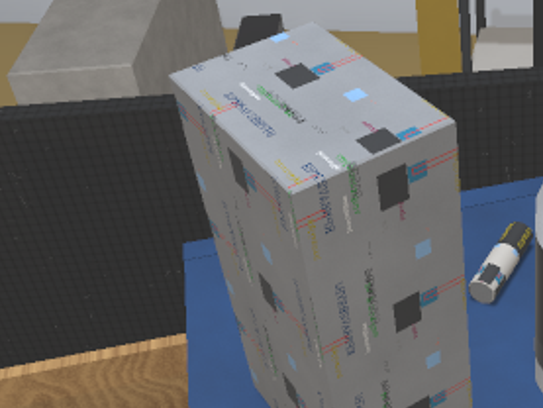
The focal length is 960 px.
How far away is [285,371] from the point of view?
37.9 cm

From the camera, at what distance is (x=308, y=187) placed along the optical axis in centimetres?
28.3

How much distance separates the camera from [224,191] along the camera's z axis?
0.347 m

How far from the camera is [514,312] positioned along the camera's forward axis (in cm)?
45.3

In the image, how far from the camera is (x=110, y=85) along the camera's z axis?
1907 mm

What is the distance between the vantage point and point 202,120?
334 millimetres

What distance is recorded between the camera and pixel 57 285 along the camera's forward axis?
0.822 metres
